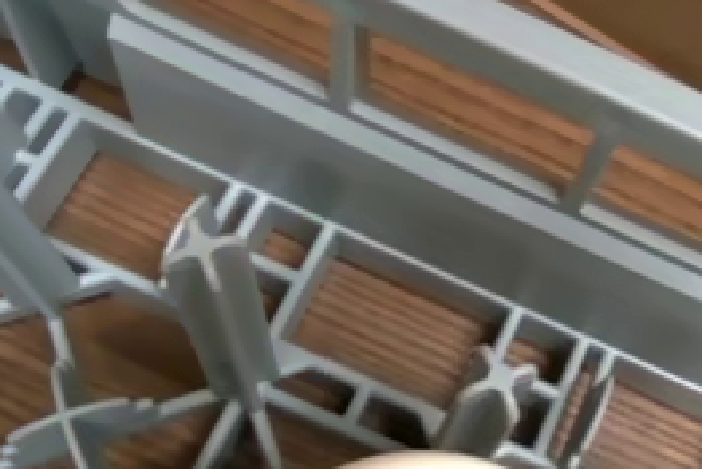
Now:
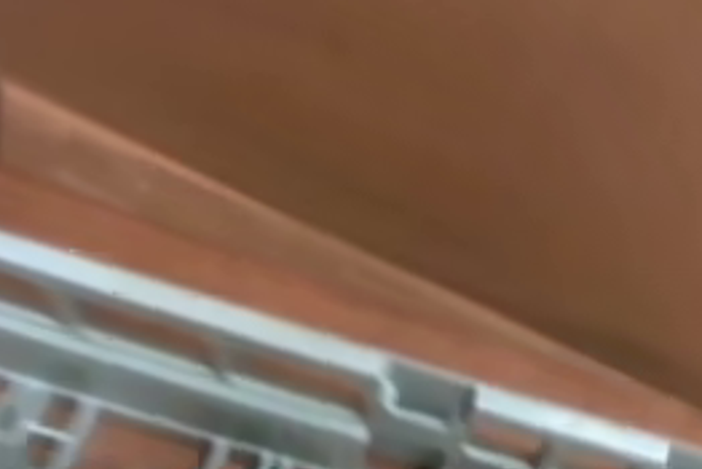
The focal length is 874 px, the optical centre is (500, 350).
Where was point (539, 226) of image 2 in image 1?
out of view
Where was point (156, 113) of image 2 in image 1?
out of view
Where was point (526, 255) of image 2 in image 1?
out of view
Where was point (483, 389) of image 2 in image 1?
out of view
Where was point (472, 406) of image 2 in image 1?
out of view
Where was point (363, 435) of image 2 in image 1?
out of view
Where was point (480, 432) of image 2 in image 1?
out of view
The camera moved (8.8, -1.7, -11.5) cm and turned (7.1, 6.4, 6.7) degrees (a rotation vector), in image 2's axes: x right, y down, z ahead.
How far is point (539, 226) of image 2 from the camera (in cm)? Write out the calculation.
In image 1: out of view, so can't triangulate
Depth ~ 36.4 cm
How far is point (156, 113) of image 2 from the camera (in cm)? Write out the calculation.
In image 1: out of view, so can't triangulate
Depth ~ 41.0 cm
